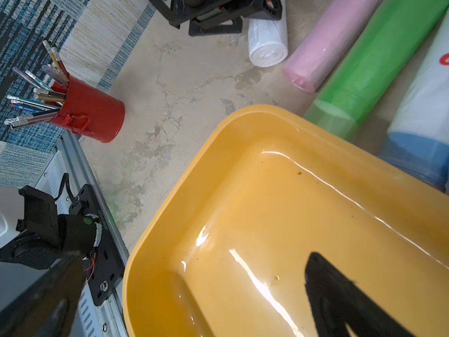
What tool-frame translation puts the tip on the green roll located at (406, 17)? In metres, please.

right: 0.181 m, up: 0.087 m and forward: 0.157 m

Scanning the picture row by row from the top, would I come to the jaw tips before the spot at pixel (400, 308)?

yes

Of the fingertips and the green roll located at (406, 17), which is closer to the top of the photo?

the green roll located at (406, 17)

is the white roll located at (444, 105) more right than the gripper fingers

yes

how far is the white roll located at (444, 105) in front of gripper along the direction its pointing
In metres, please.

0.092 m

